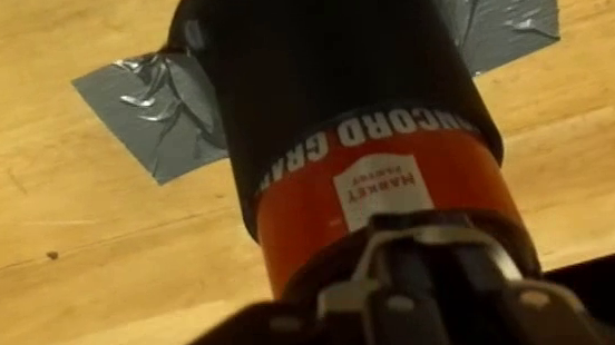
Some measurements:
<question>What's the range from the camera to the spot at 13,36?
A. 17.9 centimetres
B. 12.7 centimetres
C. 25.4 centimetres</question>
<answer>C</answer>
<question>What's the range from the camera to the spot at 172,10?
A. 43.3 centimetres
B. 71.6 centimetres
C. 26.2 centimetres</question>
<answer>C</answer>
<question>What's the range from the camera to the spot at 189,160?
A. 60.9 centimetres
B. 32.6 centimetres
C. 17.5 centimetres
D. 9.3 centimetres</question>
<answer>B</answer>
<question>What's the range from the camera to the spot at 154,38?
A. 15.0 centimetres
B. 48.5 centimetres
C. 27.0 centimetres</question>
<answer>C</answer>
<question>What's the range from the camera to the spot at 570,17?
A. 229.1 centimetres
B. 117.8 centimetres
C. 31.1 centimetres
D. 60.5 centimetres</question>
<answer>C</answer>
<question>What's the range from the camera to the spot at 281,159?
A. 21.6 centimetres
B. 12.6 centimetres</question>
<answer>A</answer>
